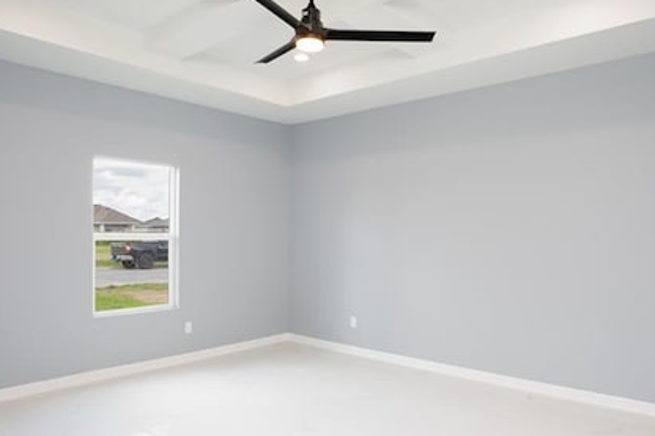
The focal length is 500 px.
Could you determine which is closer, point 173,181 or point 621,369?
point 621,369

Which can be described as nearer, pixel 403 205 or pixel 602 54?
pixel 602 54

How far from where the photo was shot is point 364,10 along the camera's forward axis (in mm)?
3400

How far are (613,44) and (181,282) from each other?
439 centimetres

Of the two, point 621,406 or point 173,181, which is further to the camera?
point 173,181

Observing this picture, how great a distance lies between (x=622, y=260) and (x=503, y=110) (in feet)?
5.38

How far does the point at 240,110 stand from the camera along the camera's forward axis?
5628mm

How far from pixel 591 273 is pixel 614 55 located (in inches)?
68.0

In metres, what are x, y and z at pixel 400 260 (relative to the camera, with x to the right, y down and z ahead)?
(0.78, 0.45, 5.28)

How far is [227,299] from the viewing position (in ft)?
18.4

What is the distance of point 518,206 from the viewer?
450 centimetres

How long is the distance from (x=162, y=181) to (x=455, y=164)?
119 inches

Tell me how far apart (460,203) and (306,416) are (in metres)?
2.48

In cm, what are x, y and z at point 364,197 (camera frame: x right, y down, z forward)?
(42, -23, 562)

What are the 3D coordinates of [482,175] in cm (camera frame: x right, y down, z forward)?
(147, -40, 473)

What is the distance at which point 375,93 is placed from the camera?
4945 mm

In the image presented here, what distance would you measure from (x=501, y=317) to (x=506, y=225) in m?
0.84

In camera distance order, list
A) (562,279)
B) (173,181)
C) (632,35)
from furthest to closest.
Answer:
(173,181), (562,279), (632,35)

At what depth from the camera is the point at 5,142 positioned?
3983mm

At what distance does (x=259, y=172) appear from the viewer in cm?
599

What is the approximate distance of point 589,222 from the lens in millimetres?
4113

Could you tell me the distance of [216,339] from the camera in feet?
18.0

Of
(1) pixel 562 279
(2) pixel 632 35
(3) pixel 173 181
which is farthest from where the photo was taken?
(3) pixel 173 181
